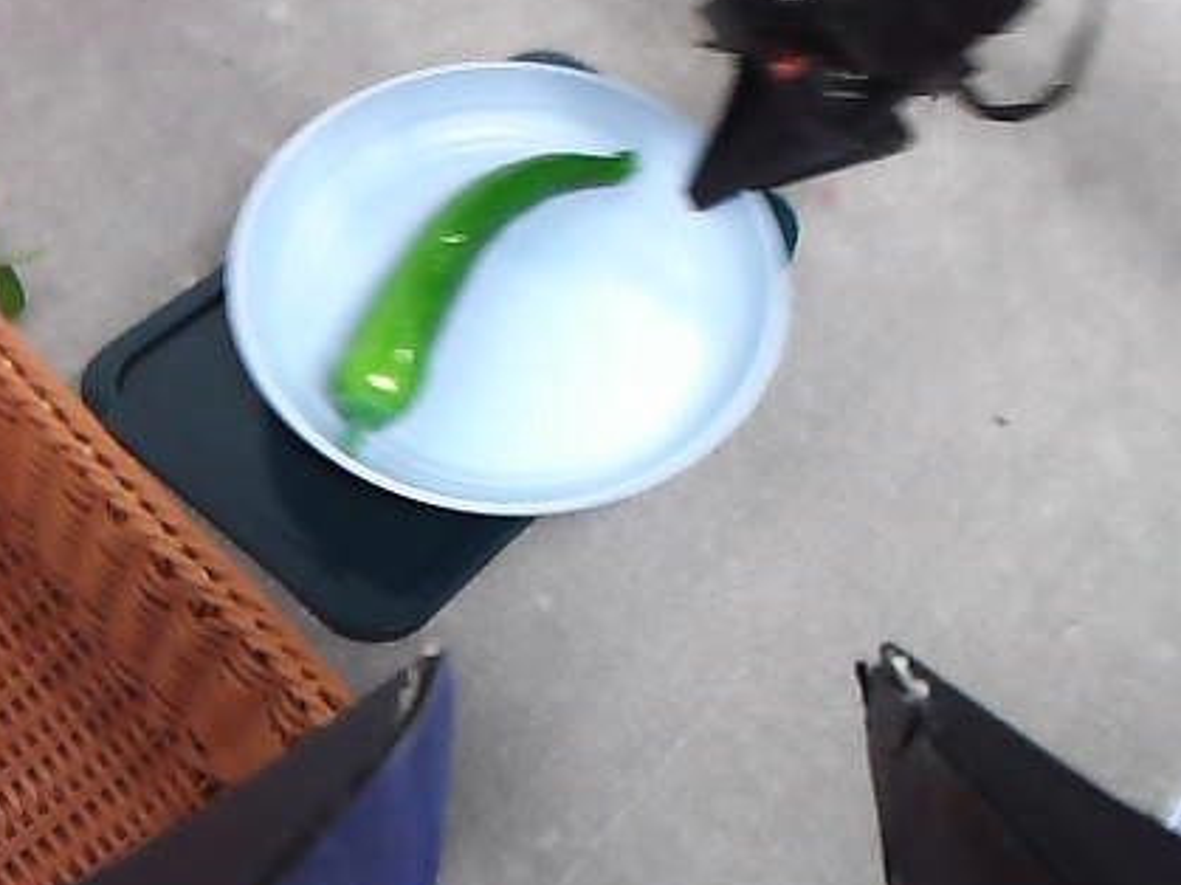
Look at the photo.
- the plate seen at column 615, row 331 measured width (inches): 8.3
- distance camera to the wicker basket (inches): 16.0
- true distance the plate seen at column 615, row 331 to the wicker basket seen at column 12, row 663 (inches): 9.6
